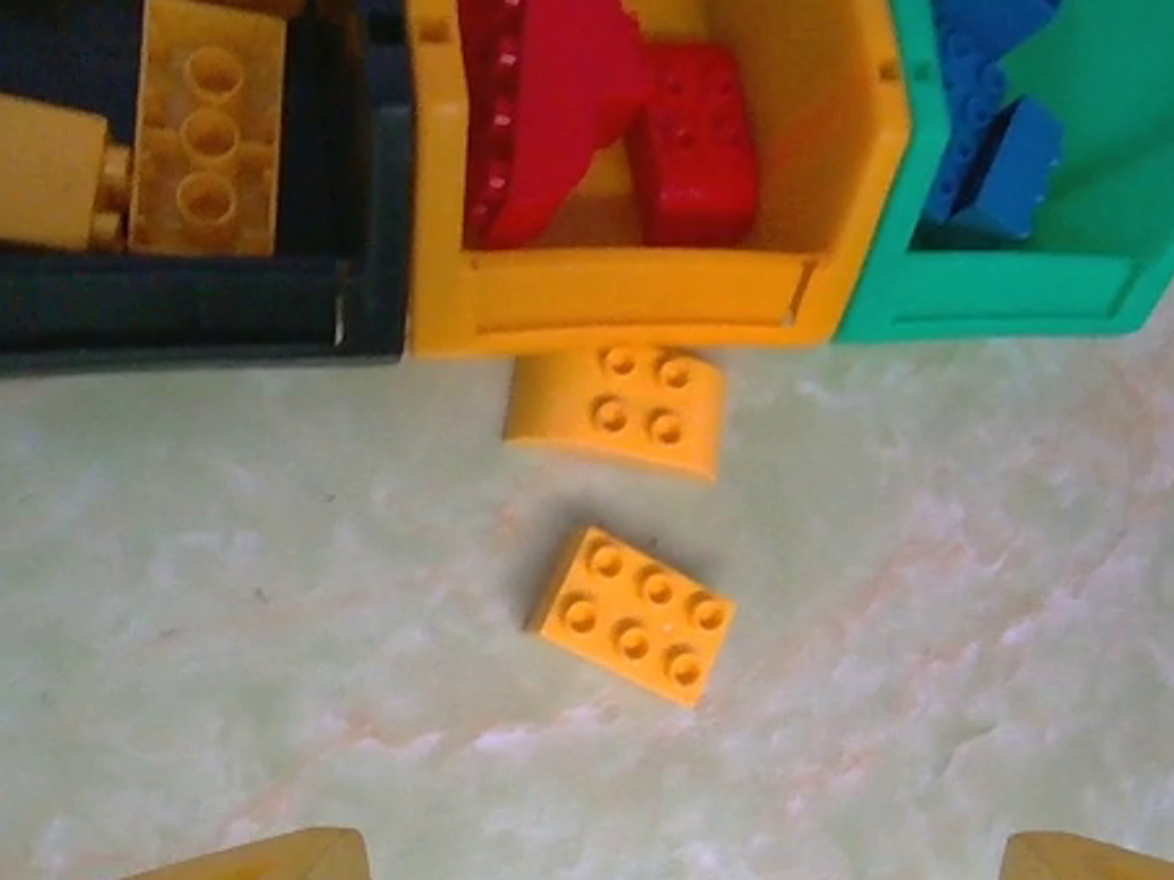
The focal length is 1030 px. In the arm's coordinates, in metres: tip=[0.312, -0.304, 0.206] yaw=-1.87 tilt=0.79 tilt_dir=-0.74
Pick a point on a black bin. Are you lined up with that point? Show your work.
Black bin: pixel (100, 318)
Going straight down, the gripper lands at: (397, 736)
Error right in the picture ≈ -0.075 m
Error up in the picture ≈ 0.089 m
Picture right, in the arm's axes = (cos(yaw), sin(yaw)) = (cos(-1.87), sin(-1.87)) = (-0.295, -0.956)
Picture up, in the arm's axes = (-sin(yaw), cos(yaw)) = (0.956, -0.295)
Move = error right * picture right + error up * picture up = -0.075 * (-0.295, -0.956) + 0.089 * (0.956, -0.295) = (0.107, 0.045) m
Target = tip + move = (0.312, -0.304) + (0.107, 0.045) = (0.419, -0.259) m
Distance to move = sqrt(0.107^2 + 0.045^2) = 0.116 m
Lined up (within 0.02 m)? 0.116 >= 0.02, so no
